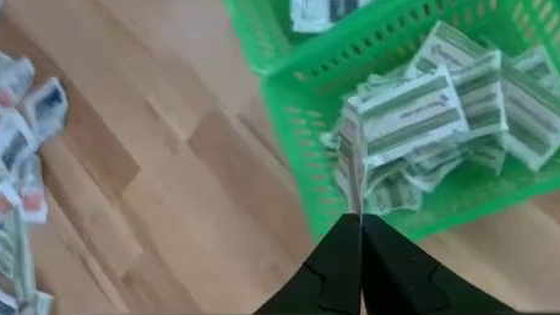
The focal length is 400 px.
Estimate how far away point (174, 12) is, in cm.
32.0
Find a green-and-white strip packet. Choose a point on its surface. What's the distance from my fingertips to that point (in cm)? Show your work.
Where the fingertips would meet: pixel (362, 226), depth ≈ 10.9 cm
Green-and-white strip packet: pixel (543, 119), depth ≈ 19.2 cm
Ahead = object depth - fingertip depth = 19.2 - 10.9 = 8.3 cm
Right of the fingertips ≈ 9.7 cm
Down from the fingertips ≈ -3.8 cm
Straight-line distance = √(ahead² + right² + down²) = √(8.3² + 9.7² + (-3.8)²) = 13.3 cm
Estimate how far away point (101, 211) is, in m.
0.33
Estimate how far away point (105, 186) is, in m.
0.33
